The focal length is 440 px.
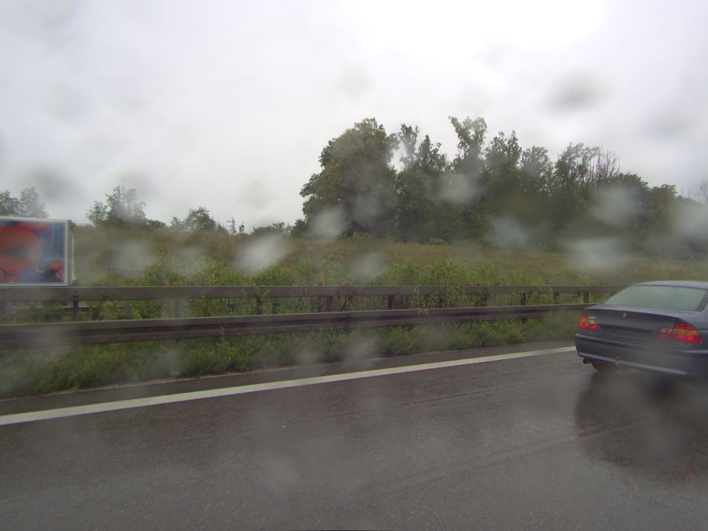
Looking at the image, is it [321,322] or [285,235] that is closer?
[321,322]

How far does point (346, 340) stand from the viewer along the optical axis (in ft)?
23.9

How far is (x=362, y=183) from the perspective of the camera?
2276 inches

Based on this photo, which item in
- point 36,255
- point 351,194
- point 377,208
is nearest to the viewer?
point 36,255

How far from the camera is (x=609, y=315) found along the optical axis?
18.6 ft

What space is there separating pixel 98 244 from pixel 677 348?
717 inches

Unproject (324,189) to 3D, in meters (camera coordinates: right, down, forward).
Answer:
(-4.60, -11.28, 66.79)

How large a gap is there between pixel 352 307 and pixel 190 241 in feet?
97.0

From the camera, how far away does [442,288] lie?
902cm

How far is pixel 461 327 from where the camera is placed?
909 cm

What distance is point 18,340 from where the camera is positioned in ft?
17.1

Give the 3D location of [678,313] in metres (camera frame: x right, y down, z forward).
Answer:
(3.81, 0.54, 5.21)

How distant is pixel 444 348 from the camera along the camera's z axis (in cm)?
845

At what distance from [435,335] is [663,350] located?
3.91 meters

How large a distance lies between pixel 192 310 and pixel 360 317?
2998 millimetres

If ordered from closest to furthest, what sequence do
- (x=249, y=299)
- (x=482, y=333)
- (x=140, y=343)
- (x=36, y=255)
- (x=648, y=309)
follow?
(x=648, y=309)
(x=140, y=343)
(x=249, y=299)
(x=482, y=333)
(x=36, y=255)

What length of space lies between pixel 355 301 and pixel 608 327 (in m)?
4.27

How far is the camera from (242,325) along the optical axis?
6.74 m

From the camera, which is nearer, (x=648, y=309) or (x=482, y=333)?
(x=648, y=309)

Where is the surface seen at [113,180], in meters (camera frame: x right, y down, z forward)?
(-9.50, -3.24, 17.03)

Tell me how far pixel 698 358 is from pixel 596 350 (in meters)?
1.03

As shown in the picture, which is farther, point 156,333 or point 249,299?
point 249,299

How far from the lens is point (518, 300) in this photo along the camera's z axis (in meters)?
10.7
